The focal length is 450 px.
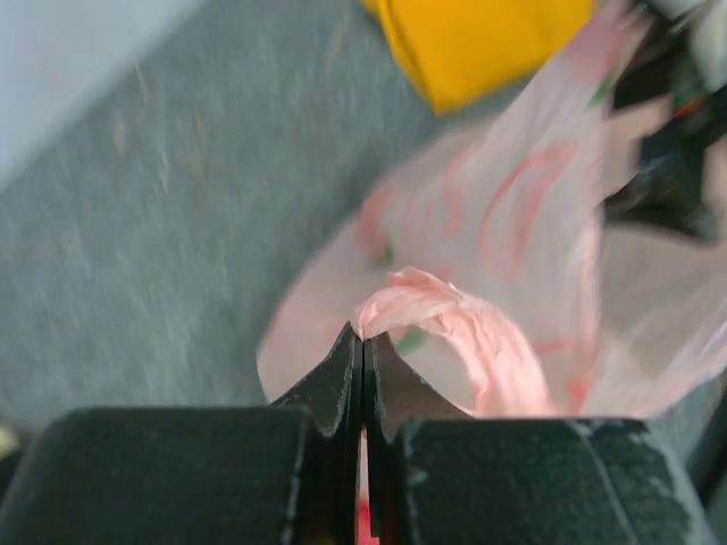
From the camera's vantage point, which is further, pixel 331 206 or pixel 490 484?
pixel 331 206

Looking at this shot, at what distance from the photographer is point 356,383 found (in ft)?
0.314

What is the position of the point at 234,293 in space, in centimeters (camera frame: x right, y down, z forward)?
(-13.3, 1.9, 43.7)

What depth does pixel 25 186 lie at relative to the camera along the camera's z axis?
449 mm

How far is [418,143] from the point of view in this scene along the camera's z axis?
0.483m

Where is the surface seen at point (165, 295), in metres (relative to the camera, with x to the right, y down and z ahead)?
(-0.200, 0.021, 0.433)

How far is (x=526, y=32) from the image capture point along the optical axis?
505 mm

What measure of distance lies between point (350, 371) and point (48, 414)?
43.3cm

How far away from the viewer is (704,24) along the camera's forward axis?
0.639ft

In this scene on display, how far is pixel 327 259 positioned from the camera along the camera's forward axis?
44.6 cm

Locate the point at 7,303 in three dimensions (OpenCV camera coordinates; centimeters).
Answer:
(-34.8, 2.8, 42.3)

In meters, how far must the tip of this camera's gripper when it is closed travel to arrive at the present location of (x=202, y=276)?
0.333

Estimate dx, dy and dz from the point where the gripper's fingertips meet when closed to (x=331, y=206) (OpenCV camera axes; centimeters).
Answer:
(-3.8, -8.9, 31.3)

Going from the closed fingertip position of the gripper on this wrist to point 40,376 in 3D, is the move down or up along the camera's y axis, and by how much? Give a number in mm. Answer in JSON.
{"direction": "down", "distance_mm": 77}

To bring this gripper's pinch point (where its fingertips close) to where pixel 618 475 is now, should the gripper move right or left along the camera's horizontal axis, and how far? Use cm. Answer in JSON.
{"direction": "right", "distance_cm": 1.9}

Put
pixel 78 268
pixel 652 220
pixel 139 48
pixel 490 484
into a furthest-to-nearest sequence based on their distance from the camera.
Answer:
pixel 139 48
pixel 78 268
pixel 652 220
pixel 490 484

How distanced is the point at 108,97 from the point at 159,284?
8.64 inches

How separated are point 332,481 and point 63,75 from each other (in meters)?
0.531

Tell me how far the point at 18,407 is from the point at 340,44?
0.491 m

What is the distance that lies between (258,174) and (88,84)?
0.201m

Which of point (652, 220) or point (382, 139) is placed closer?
point (652, 220)

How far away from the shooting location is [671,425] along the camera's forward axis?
431 mm

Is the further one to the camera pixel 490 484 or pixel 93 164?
pixel 93 164

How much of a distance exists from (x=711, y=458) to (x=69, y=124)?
74.6cm

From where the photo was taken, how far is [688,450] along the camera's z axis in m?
0.427

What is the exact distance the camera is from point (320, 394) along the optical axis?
0.086m

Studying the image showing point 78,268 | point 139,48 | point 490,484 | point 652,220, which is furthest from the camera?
point 139,48
